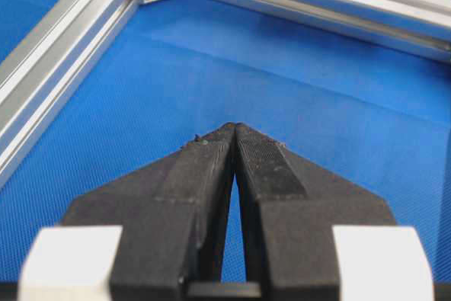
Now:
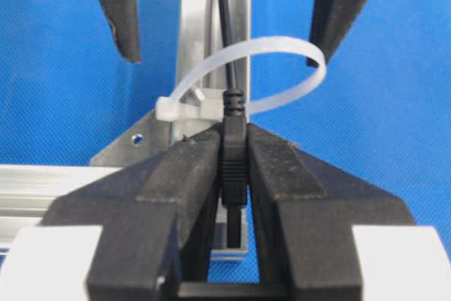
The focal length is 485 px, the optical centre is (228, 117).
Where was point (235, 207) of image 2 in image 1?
moved
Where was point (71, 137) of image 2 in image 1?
out of view
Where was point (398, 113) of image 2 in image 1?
out of view
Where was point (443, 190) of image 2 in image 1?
out of view
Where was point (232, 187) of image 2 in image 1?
moved
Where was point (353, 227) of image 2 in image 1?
on the gripper
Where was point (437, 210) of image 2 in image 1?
out of view
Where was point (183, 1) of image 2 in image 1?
out of view
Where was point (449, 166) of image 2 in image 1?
out of view
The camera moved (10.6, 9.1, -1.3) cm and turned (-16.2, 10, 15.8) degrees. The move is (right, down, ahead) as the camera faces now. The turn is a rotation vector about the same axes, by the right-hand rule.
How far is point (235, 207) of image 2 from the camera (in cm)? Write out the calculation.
Same point in image 1: it moved, so can't triangulate
Depth: about 14.7 cm
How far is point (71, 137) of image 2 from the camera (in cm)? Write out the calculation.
Same point in image 1: out of view, so can't triangulate
Depth: about 20.5 cm
